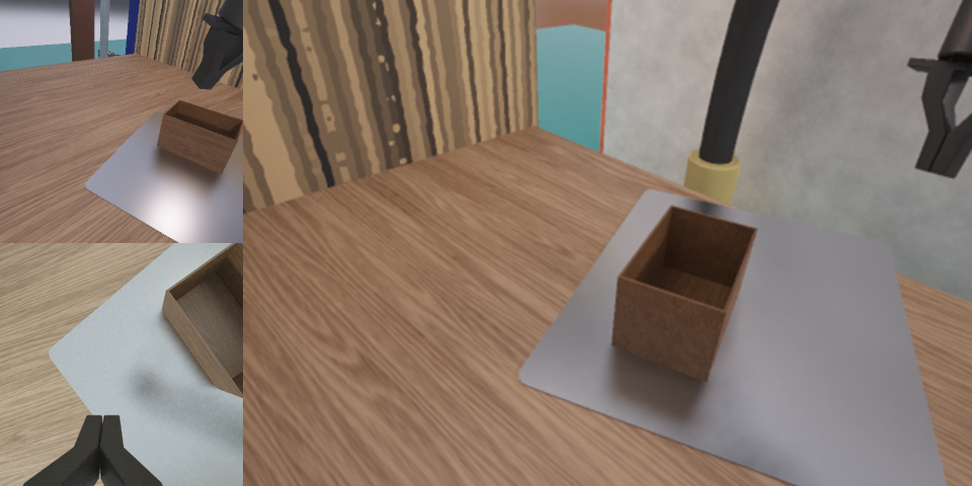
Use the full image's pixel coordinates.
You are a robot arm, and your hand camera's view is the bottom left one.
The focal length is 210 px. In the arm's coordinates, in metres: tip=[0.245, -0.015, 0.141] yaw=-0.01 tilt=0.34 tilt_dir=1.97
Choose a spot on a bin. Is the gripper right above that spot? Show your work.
Bin: at (212, 317)
Where the gripper would land: (131, 388)
Gap right in the picture: about 0.121 m
Gap up in the picture: about 0.108 m
Picture right, in the arm's axes = (cos(yaw), sin(yaw)) = (cos(-0.01), sin(-0.01)) = (1.000, -0.010)
Picture up, in the arm's axes = (-sin(yaw), cos(yaw)) = (0.010, 1.000)
Move = gap right * picture right + gap up * picture up = 0.121 * (1.000, -0.010) + 0.108 * (0.010, 1.000) = (0.122, 0.107) m
New position = tip + move = (0.245, -0.015) + (0.122, 0.107) = (0.367, 0.092) m
Distance to move = sqrt(0.122^2 + 0.107^2) = 0.162 m
Lined up (within 0.02 m)? 0.162 >= 0.02, so no
